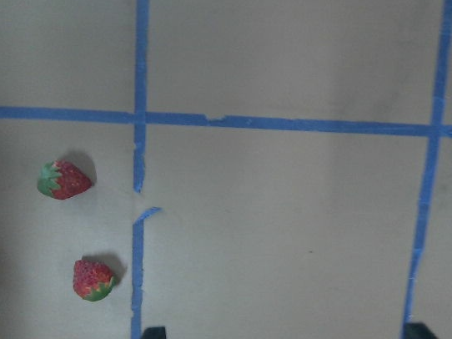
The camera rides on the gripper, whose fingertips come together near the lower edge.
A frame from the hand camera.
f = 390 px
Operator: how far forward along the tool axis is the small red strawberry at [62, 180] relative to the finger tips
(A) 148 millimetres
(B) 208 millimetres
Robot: A
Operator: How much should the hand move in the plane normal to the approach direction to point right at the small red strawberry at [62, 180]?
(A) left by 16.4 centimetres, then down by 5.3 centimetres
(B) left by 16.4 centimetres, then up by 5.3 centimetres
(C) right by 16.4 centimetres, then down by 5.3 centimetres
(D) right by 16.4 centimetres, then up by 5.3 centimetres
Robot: B
